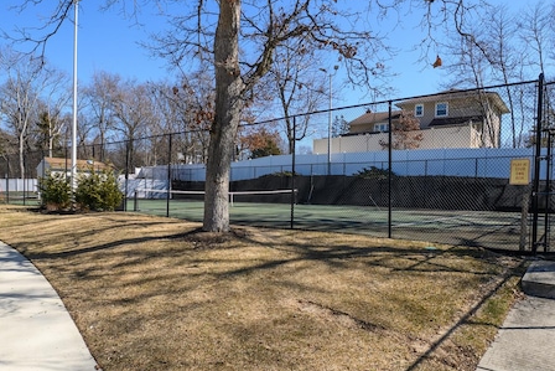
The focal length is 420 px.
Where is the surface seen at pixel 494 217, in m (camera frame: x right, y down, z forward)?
(7.81, 1.18, 15.48)

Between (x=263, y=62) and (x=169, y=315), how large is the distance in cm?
539

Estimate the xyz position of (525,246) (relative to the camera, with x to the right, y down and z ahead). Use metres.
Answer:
(4.32, 1.07, 7.50)

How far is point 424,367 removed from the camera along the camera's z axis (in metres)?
3.47

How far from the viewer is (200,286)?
17.3 feet

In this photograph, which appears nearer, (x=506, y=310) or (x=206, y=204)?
(x=506, y=310)

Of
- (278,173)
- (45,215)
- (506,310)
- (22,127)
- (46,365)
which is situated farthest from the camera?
(22,127)

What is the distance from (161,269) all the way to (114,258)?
129 centimetres

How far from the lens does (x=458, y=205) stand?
19631 millimetres

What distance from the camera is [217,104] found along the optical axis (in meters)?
7.86

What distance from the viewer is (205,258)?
6416 millimetres

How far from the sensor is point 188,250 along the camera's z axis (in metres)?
6.88

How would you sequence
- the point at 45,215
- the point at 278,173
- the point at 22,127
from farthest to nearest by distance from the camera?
the point at 22,127, the point at 278,173, the point at 45,215

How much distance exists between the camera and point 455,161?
910 inches

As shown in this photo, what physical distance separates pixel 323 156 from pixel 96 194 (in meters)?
18.9

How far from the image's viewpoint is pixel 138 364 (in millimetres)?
3375

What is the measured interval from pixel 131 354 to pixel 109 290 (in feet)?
6.40

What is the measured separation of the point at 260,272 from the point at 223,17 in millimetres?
4761

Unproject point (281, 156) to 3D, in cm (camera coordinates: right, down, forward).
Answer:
(30, -216, 3252)

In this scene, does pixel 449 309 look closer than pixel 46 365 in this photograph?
No

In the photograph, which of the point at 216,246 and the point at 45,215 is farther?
the point at 45,215

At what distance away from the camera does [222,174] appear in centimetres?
782

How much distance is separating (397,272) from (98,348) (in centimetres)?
400
